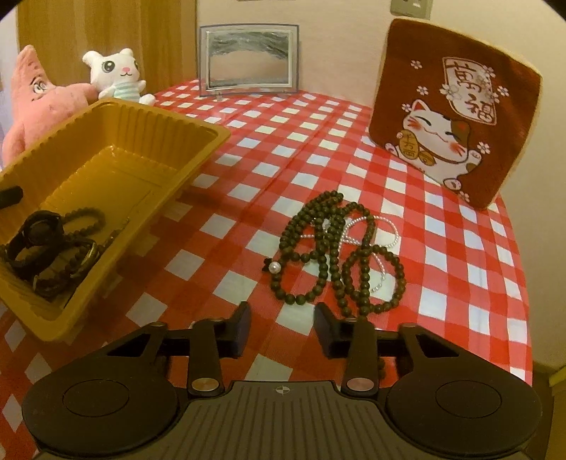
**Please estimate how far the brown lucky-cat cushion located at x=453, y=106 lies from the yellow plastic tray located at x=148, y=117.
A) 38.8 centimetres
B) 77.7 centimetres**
A)

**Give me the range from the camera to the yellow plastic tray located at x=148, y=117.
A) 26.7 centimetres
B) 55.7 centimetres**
A)

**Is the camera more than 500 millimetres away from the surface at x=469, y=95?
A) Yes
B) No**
B)

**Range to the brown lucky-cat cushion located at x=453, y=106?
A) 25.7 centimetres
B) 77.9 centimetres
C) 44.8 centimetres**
A)

